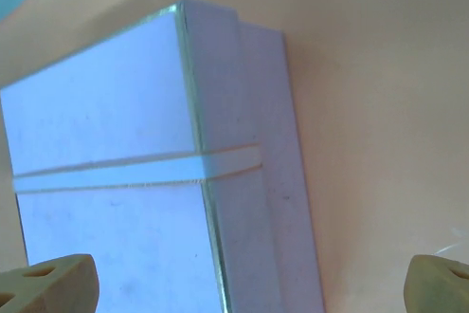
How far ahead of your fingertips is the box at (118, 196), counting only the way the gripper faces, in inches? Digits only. 2.2
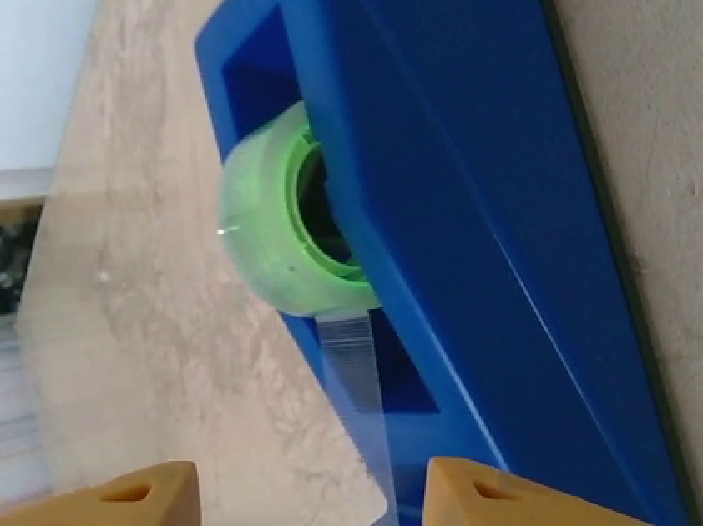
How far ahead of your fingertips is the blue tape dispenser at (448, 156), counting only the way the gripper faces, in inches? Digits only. 2.1
